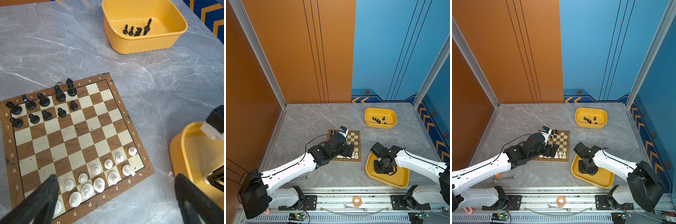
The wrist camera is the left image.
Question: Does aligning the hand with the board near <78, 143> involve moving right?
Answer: no

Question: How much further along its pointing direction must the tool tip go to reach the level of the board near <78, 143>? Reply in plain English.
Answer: 13.1 cm more.

